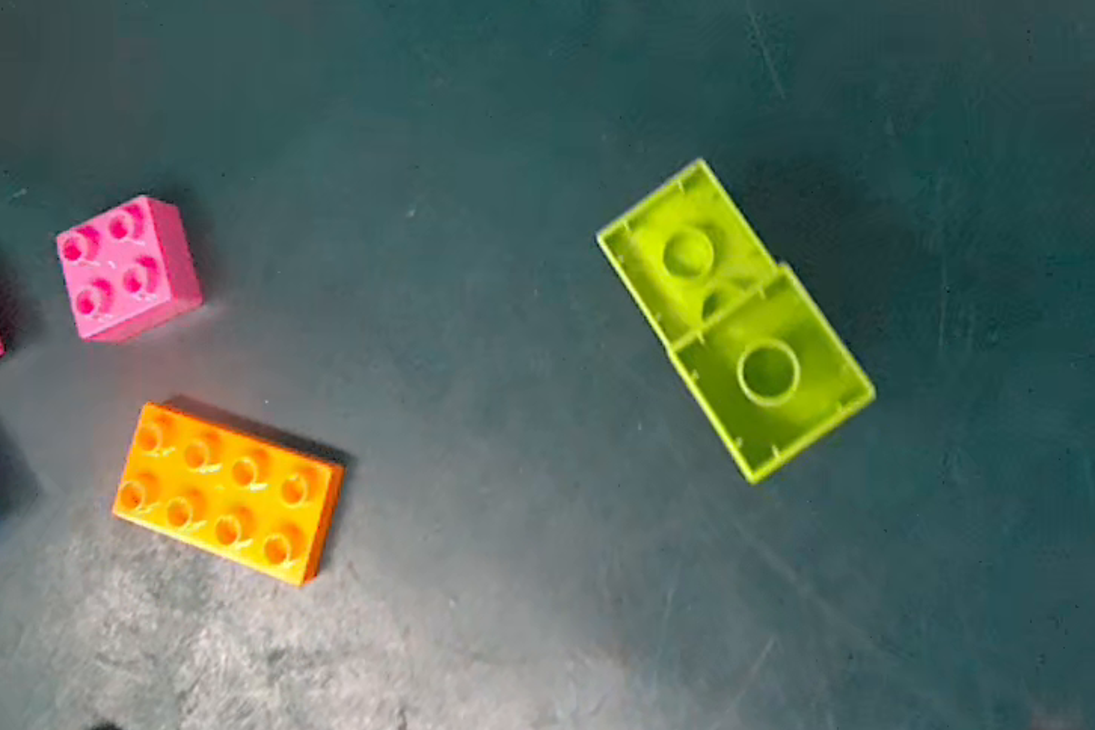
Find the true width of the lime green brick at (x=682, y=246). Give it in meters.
0.032 meters
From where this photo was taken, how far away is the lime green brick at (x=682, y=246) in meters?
0.248 meters
